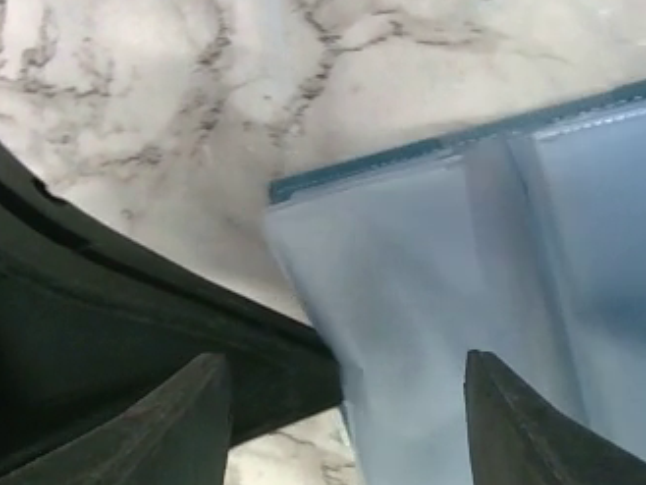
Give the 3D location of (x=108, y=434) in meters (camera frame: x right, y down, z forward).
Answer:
(-0.028, 0.025, 0.103)

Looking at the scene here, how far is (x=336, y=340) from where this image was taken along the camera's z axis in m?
0.186

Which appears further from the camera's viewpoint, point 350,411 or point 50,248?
point 350,411

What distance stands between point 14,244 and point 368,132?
86 mm

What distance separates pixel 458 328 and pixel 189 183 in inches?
4.19

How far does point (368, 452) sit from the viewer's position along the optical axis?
0.642ft

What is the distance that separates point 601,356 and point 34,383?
12.1 centimetres

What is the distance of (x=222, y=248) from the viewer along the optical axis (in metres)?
0.241

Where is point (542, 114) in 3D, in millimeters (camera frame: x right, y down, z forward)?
(47, -27, 161)

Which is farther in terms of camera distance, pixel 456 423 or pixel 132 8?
pixel 132 8

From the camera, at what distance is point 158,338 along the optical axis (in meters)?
0.169

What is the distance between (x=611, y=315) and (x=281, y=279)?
10.3 centimetres

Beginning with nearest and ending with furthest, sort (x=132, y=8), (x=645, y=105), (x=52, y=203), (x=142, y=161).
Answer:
(x=645, y=105) → (x=52, y=203) → (x=132, y=8) → (x=142, y=161)

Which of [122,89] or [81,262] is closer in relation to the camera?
[81,262]

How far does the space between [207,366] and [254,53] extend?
100 millimetres

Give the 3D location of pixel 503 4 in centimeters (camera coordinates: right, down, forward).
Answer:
(3.8, -4.9, 15.9)

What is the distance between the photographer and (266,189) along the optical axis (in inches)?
8.71

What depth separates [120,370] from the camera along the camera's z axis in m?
0.170

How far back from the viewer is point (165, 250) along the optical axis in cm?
25.9

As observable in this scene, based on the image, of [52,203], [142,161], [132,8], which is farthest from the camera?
[142,161]

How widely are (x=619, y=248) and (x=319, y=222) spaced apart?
66 mm

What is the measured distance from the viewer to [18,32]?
0.270 m

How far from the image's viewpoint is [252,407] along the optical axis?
18.2 centimetres
